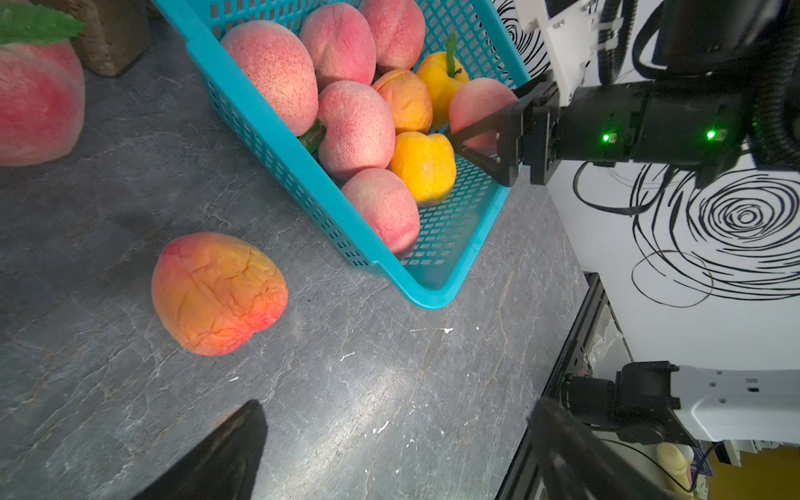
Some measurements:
[request] How far should the hand move laterally to line up with the orange peach seen at <218, 287>? Give it in cm. No need to be exact. Don't use digits.
[reply] Left: ten centimetres.
[request] How far would the fingers have to move in a straight line to touch the pink peach seen at <271, 56>? Give it in cm. No need to be exact. Don't use digits.
[reply] Twenty-two centimetres.
[request] Should the TCP slide left or right to align with the orange-red peach seen at <376, 191>?
[reply] Left.
[request] How much further along its pointing direction must the tool tip go to reach the level of the teal basket seen at <429, 275>? Give it in cm. No need to be exact. Don't use digits.
[reply] Thirteen centimetres.
[request] the depth at the orange-red peach seen at <376, 191>? Give it in cm. No need to be exact. Don't use digits.
[reply] Twenty-two centimetres.
[request] How big a vertical shift, in the gripper's own frame, aims the gripper at the orange-red peach seen at <376, 191>? Give it in cm. No need to be exact. Don't use digits.
[reply] Up: three centimetres.
